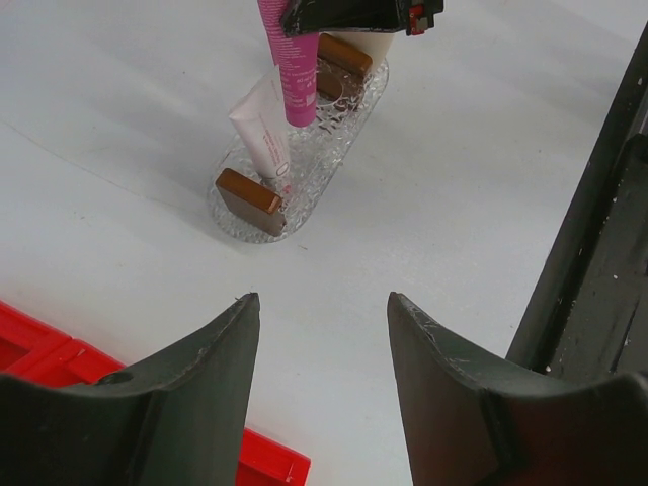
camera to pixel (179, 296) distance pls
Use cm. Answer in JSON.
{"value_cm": 40.0}
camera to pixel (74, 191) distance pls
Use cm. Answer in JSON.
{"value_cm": 42.0}
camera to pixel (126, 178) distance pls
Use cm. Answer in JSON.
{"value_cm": 42.7}
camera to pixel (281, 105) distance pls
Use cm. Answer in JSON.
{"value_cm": 30.3}
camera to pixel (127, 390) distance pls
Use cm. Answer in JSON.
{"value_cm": 6.0}
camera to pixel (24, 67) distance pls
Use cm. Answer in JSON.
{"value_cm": 45.3}
